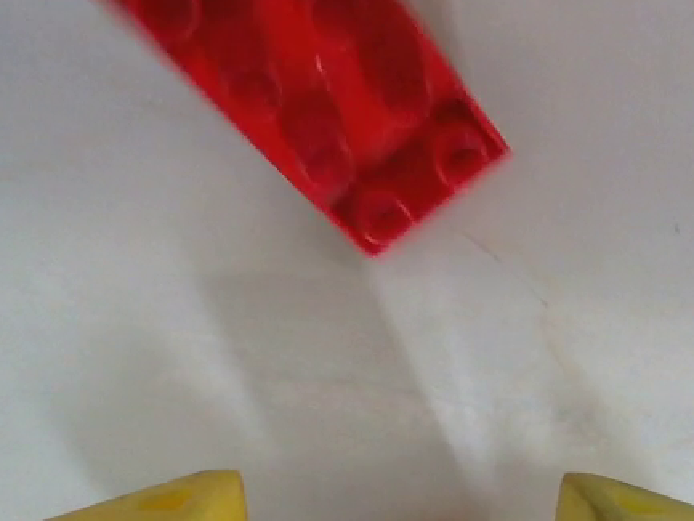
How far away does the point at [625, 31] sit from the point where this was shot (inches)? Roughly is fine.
4 in from the camera.

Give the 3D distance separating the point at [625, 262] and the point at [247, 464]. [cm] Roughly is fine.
It comes to 9 cm.

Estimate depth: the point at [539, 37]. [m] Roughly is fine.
Around 0.11 m.

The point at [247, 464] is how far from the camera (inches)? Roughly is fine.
Around 6 in.

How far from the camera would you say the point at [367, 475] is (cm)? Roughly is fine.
Around 14 cm.

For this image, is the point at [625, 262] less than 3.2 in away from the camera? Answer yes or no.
no

